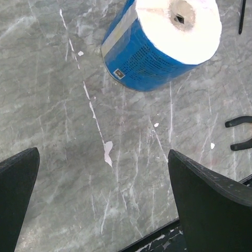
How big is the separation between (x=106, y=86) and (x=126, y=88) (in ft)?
0.094

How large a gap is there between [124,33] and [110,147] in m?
0.138

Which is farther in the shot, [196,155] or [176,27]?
[196,155]

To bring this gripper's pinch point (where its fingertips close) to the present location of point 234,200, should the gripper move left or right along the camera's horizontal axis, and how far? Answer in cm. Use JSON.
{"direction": "right", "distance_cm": 5.0}

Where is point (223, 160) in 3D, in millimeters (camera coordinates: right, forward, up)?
(156, 374, -56)

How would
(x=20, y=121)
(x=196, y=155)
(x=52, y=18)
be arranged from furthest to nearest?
(x=196, y=155) → (x=52, y=18) → (x=20, y=121)

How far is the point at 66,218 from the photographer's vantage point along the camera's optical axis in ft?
0.853

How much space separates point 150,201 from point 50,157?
147mm

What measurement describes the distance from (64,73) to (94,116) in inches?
2.59

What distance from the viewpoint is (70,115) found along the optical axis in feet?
0.911

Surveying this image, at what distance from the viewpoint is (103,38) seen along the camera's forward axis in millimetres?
309

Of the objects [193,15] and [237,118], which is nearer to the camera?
[193,15]

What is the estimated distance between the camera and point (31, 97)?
0.260 metres

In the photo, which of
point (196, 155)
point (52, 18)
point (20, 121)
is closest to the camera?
point (20, 121)

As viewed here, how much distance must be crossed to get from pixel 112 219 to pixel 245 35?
15.94 inches

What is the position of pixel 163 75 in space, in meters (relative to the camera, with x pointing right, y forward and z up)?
(0.043, 0.264, 0.058)

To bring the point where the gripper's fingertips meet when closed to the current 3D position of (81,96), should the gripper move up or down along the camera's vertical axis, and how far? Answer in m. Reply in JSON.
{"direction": "up", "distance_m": 0.055}

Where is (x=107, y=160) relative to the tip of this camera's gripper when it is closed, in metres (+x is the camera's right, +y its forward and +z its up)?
(-0.008, 0.142, -0.026)

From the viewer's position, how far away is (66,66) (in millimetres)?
284

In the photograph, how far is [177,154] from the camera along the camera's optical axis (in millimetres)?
138

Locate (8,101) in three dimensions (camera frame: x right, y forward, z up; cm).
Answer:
(-13.4, 24.9, 2.8)

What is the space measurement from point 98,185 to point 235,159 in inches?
9.45

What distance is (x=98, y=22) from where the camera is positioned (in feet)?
1.020

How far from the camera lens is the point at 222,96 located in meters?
0.392

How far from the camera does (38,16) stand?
10.89 inches

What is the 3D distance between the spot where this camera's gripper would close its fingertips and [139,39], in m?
0.134

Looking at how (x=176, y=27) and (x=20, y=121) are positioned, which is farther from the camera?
(x=20, y=121)
